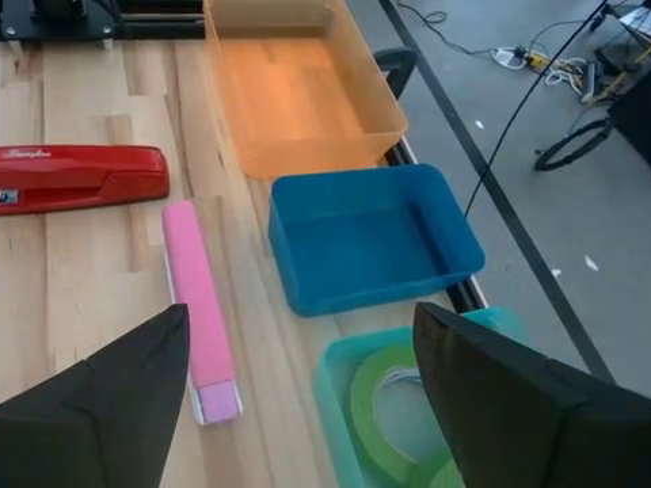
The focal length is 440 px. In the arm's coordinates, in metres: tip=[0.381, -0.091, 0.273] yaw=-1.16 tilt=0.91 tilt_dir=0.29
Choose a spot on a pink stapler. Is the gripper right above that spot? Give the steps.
Pink stapler: at (216, 399)
Going straight down, the gripper lands at: (220, 453)
Offset right in the picture ≈ -0.009 m
Offset up in the picture ≈ 0.032 m
Picture right, in the arm's axes = (cos(yaw), sin(yaw)) = (cos(-1.16), sin(-1.16)) = (0.399, -0.917)
Picture up, in the arm's axes = (-sin(yaw), cos(yaw)) = (0.917, 0.399)
Move = offset right × picture right + offset up × picture up = -0.009 × (0.399, -0.917) + 0.032 × (0.917, 0.399) = (0.026, 0.021) m
Goal = tip + move = (0.381, -0.091) + (0.026, 0.021) = (0.407, -0.070) m
Distance to move = √(0.026² + 0.021²) = 0.033 m
Lined up (within 0.02 m)? 0.033 ≥ 0.02, so no
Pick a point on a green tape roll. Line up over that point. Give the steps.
Green tape roll: at (391, 366)
Going straight down, the gripper lands at: (220, 453)
Offset right in the picture ≈ 0.143 m
Offset up in the picture ≈ 0.070 m
Picture right, in the arm's axes = (cos(yaw), sin(yaw)) = (cos(-1.16), sin(-1.16)) = (0.399, -0.917)
Picture up, in the arm's axes = (-sin(yaw), cos(yaw)) = (0.917, 0.399)
Move = offset right × picture right + offset up × picture up = 0.143 × (0.399, -0.917) + 0.070 × (0.917, 0.399) = (0.121, -0.103) m
Goal = tip + move = (0.381, -0.091) + (0.121, -0.103) = (0.502, -0.194) m
Distance to move = √(0.121² + (-0.103)²) = 0.159 m
Already lined up (within 0.02 m)? 0.159 ≥ 0.02, so no
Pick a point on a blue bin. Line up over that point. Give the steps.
Blue bin: at (375, 244)
Going straight down, the gripper lands at: (220, 453)
Offset right in the picture ≈ 0.152 m
Offset up in the picture ≈ 0.207 m
Picture right, in the arm's axes = (cos(yaw), sin(yaw)) = (cos(-1.16), sin(-1.16)) = (0.399, -0.917)
Picture up, in the arm's axes = (-sin(yaw), cos(yaw)) = (0.917, 0.399)
Move = offset right × picture right + offset up × picture up = 0.152 × (0.399, -0.917) + 0.207 × (0.917, 0.399) = (0.250, -0.057) m
Goal = tip + move = (0.381, -0.091) + (0.250, -0.057) = (0.631, -0.148) m
Distance to move = √(0.250² + (-0.057)²) = 0.256 m
Already lined up (within 0.02 m)? 0.256 ≥ 0.02, so no
